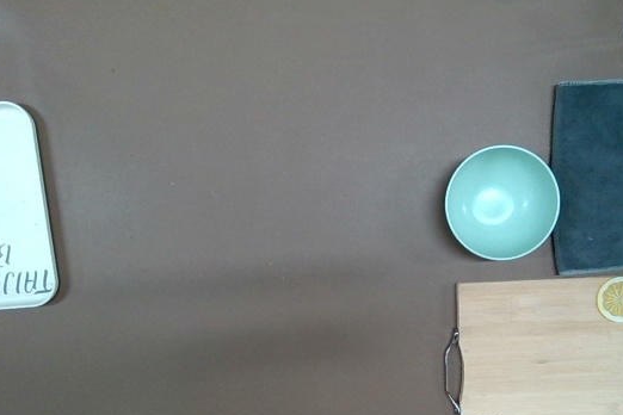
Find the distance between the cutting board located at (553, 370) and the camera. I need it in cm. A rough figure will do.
about 59 centimetres
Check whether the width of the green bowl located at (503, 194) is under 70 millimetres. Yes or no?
no
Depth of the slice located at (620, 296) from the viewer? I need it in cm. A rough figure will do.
about 58 centimetres
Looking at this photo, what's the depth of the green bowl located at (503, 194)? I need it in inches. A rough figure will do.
about 23 inches
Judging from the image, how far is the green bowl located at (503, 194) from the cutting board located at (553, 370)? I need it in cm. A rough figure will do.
about 24 centimetres
